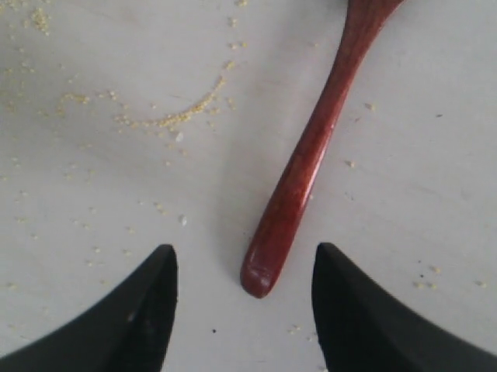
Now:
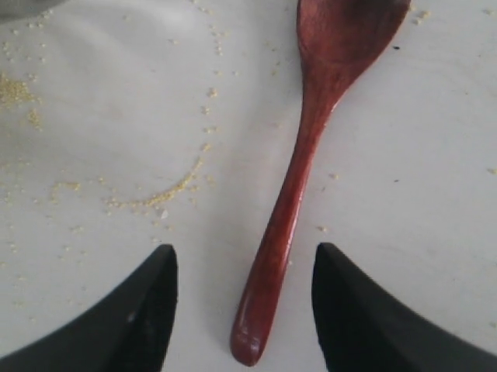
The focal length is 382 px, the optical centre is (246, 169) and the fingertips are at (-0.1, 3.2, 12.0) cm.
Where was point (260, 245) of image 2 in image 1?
[281, 178]
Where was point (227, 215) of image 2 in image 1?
[248, 142]
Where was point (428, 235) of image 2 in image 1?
[466, 177]
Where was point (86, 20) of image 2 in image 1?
out of view
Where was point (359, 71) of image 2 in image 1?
out of view
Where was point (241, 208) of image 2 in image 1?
[263, 137]
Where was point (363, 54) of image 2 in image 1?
out of view
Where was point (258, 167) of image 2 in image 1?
[286, 92]
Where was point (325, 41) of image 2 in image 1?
out of view
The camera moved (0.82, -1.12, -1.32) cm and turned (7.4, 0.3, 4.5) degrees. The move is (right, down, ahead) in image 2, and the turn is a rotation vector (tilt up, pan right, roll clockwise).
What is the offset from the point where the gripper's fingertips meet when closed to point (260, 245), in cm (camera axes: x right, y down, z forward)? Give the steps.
Same point in image 1: (281, 178)
Lens distortion: small
Corrected for the turn = (281, 178) rotated by (-7.4, -0.3, -4.5) degrees = (282, 225)
Disparity in x = 282 - 260 = 22 px
Pixels from centre = 282 - 246 = 36 px
Depth = (focal length * move right - pixels from centre * move ahead) / disparity = (382 * 0.82 - 36 * (-1.32)) / 22 = (313.24 - (-47.52)) / 22 = 360.76 / 22 = 16.4 cm
Right of the camera = (x - centre x) * depth / focal length = (260 - 246) * 16.4 / 382 = 0.6 cm
Down from the camera = (y - centre y) * depth / focal length = (245 - 169) * 16.4 / 382 = 3.3 cm
From the fingertips = (right, down, depth) - fingertips = (0.6, 3.3, 16.4) - (-0.1, 3.2, 12.0) = (0.7, 0.1, 4.4) cm
If I closed now, would that point be between the fingertips? no
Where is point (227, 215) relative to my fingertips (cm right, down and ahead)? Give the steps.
Same point in image 1: (248, 142)
Lens distortion: small
Corrected for the turn = (248, 142) rotated by (-7.4, -0.3, -4.5) degrees = (246, 191)
Disparity in y = 191 - 215 = -24 px
Pixels from centre = 191 - 169 = 22 px
Depth = (focal length * move down - pixels from centre * move ahead) / disparity = (382 * (-1.12) - 22 * (-1.32)) / (-24) = (-427.84 - (-29.04)) / (-24) = -398.8 / (-24) = 16.6 cm
Right of the camera = (x - centre x) * depth / focal length = (227 - 246) * 16.6 / 382 = -0.8 cm
Down from the camera = (y - centre y) * depth / focal length = (215 - 169) * 16.6 / 382 = 2.0 cm
From the fingertips = (right, down, depth) - fingertips = (-0.8, 2.0, 16.6) - (-0.1, 3.2, 12.0) = (-0.7, -1.2, 4.6) cm
If I closed now, would that point be between the fingertips? no
